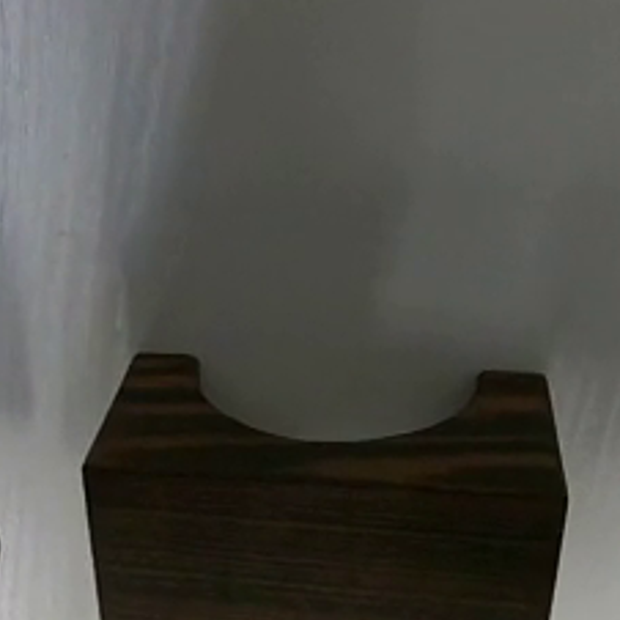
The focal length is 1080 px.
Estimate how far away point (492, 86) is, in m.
0.132
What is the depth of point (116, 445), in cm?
13.6
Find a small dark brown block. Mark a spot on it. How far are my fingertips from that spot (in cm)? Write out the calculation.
Where the fingertips would meet: at (304, 535), depth ≈ 14.9 cm
Small dark brown block: at (410, 544), depth ≈ 13.3 cm
Forward = object depth - fingertip depth = 13.3 - 14.9 = -1.6 cm
Right of the fingertips ≈ 1.3 cm
Down from the fingertips ≈ -0.1 cm
Straight-line distance = √(forward² + right² + down²) = √((-1.6)² + 1.3² + (-0.1)²) = 2.1 cm
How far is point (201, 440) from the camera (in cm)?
13.7
